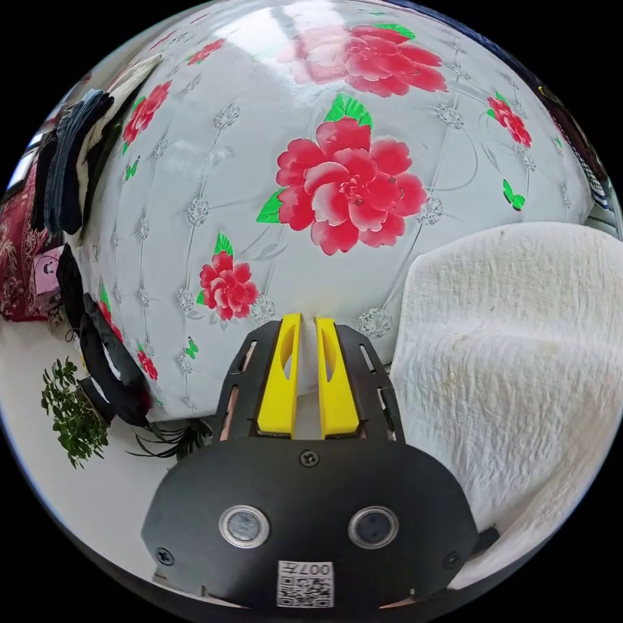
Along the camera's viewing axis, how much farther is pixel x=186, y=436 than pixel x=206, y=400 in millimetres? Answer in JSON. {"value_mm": 620}
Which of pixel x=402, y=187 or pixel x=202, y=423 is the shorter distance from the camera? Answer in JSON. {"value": "pixel x=402, y=187"}
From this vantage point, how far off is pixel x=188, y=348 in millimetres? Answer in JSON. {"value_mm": 273}
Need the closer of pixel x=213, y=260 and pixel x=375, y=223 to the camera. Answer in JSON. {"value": "pixel x=375, y=223"}
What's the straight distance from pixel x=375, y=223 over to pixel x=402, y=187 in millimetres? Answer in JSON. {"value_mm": 48}
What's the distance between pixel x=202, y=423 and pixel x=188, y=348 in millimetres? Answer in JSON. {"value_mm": 1113}
